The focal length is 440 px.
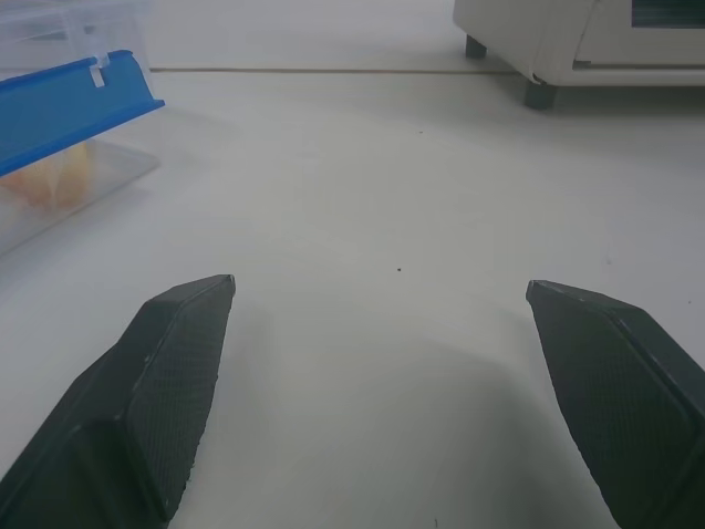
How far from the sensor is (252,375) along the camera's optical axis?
4.22 inches

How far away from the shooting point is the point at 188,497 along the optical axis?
86mm

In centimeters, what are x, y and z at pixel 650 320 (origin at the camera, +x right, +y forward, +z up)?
(4.9, 7.1, -0.9)

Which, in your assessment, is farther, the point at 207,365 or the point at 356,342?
the point at 356,342

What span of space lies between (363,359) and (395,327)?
0.54 inches

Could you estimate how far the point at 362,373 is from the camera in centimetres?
10.8

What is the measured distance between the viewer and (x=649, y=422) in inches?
2.42

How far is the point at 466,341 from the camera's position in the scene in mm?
114

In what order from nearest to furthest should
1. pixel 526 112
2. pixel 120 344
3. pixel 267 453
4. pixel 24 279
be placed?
pixel 120 344
pixel 267 453
pixel 24 279
pixel 526 112

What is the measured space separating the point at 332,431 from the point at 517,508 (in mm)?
40

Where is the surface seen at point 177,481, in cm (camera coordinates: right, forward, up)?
(-2.8, 6.9, -3.5)

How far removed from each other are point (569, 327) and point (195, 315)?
0.07m

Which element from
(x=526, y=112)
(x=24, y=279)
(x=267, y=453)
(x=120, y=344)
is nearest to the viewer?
(x=120, y=344)

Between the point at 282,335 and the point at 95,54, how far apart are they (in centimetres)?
12.4

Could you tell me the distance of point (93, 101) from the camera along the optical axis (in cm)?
15.3

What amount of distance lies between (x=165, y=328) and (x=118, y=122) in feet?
0.41

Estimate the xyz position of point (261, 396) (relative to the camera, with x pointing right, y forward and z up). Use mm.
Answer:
(-21, 103, -31)

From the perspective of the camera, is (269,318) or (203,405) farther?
(269,318)

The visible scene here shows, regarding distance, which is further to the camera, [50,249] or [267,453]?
[50,249]

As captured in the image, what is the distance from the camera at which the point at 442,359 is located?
0.11 meters

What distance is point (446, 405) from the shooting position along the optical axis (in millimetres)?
101

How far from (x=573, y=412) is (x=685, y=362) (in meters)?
0.02

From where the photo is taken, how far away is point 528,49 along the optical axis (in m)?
0.23
